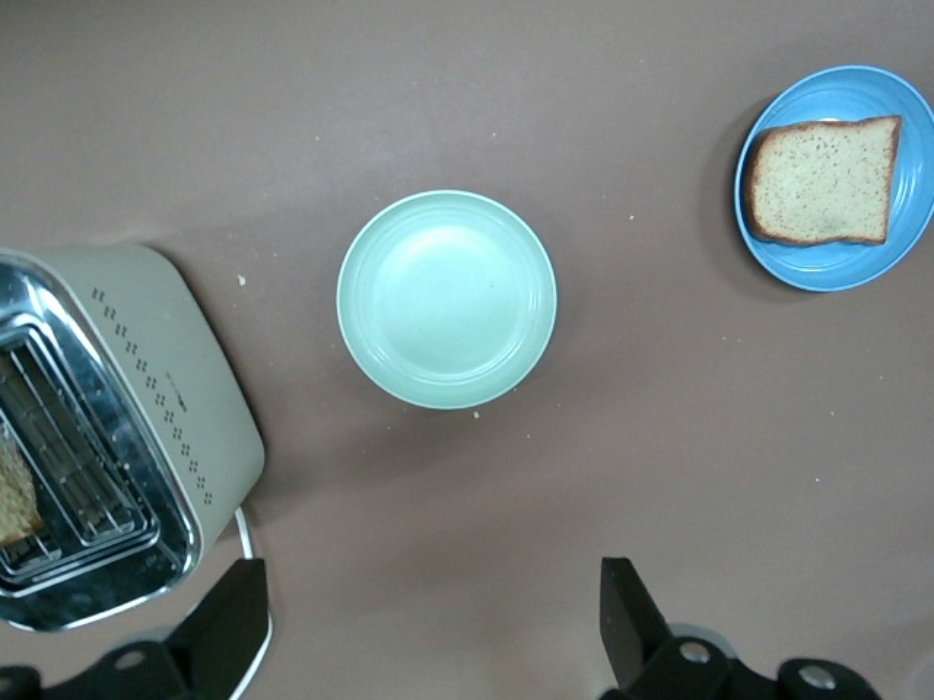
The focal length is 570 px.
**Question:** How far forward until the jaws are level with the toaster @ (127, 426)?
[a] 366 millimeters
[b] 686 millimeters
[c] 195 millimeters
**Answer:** c

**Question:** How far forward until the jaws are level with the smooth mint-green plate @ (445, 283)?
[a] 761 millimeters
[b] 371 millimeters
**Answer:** b

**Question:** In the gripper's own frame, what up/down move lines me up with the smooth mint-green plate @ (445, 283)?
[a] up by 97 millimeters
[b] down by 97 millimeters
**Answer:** a

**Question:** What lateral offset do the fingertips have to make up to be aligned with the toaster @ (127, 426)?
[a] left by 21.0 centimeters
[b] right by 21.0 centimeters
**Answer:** a

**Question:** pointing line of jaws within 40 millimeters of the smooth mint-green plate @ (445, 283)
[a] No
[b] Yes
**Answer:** a

